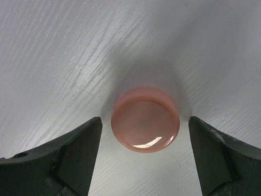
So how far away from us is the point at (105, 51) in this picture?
14 cm

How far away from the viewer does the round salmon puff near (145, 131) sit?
14 cm

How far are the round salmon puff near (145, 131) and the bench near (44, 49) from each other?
10 cm

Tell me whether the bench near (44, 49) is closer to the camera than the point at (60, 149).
nope

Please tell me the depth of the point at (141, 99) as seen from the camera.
13 cm

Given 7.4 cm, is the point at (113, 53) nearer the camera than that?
nope

